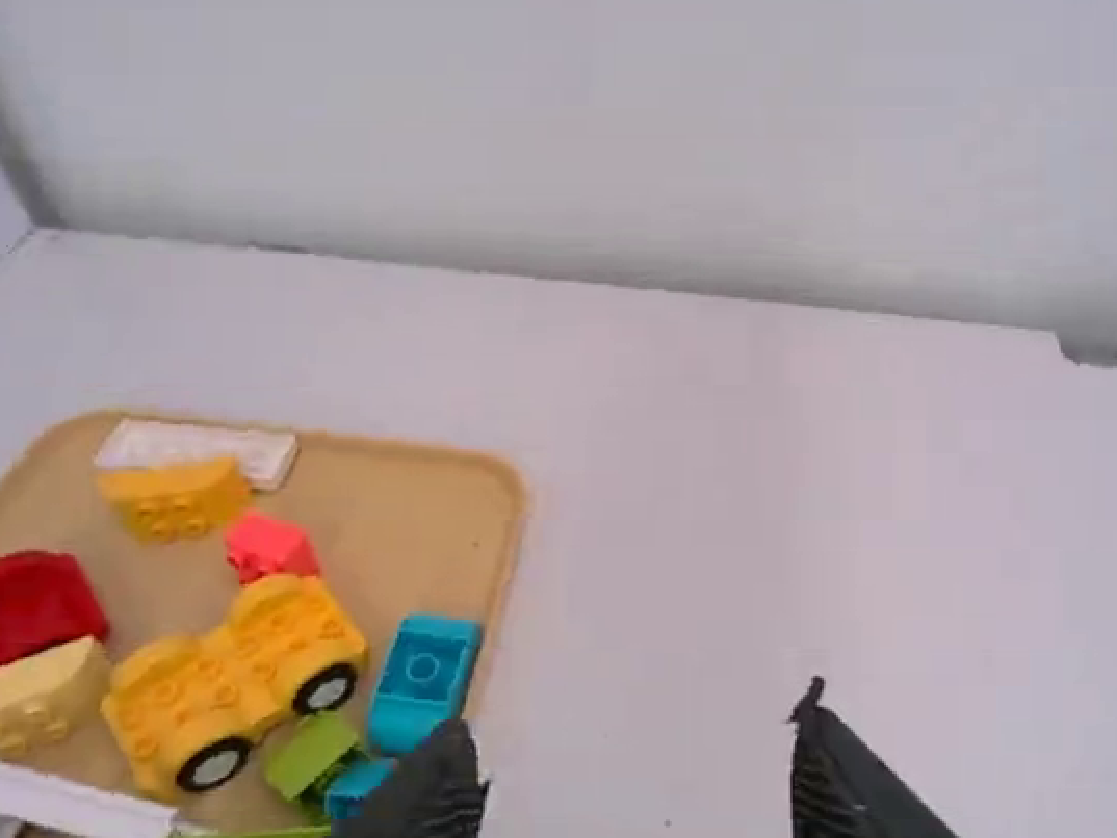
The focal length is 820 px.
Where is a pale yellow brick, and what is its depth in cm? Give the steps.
Pixel: (30, 699)
Opposite edges: (22, 660), (51, 743)
Size in pixels = sqrt((51 - 22)^2 + (743 - 660)^2) = 88 px
Physical size ≈ 3.7 cm
Distance = focal length * physical size / size in pixels = 820 * 3.7 / 88 = 34.5 cm
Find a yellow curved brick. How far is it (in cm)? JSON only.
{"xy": [175, 500], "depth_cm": 38.7}
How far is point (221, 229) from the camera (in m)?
0.60
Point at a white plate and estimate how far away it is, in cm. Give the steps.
Pixel: (196, 448)
Opposite edges: (99, 445), (292, 462)
Size in pixels = sqrt((292 - 99)^2 + (462 - 445)^2) = 194 px
Physical size ≈ 10.4 cm
Distance = focal length * physical size / size in pixels = 820 * 10.4 / 194 = 44.0 cm
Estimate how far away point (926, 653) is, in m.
0.38
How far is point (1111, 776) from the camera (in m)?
0.34
